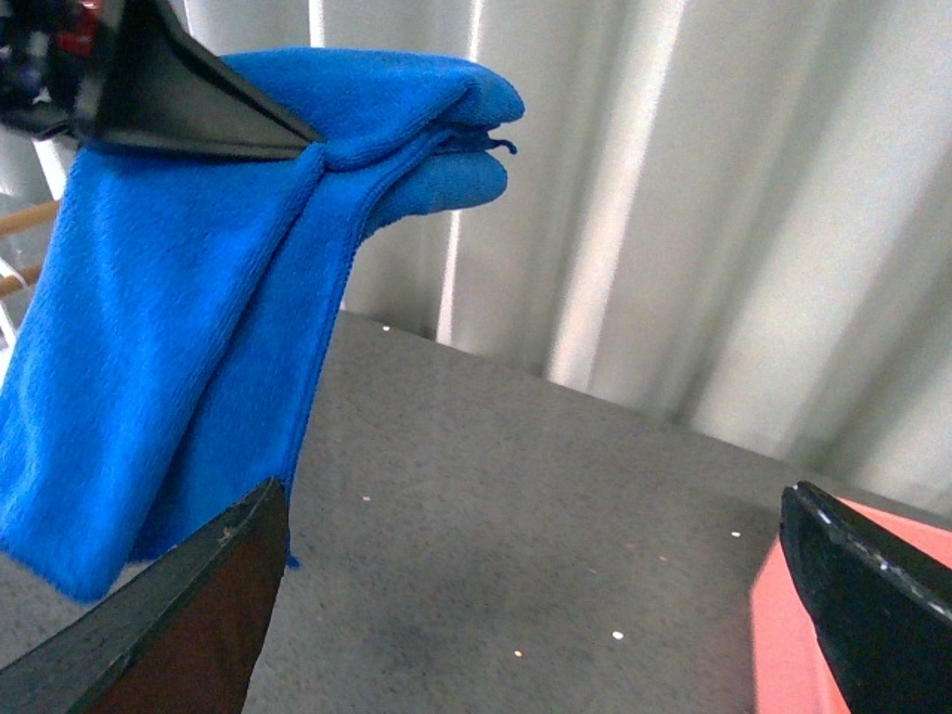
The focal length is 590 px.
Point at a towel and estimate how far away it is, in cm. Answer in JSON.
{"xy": [156, 394], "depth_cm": 19.6}
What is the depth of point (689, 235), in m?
0.525
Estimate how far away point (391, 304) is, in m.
0.724
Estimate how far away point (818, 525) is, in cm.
9.1
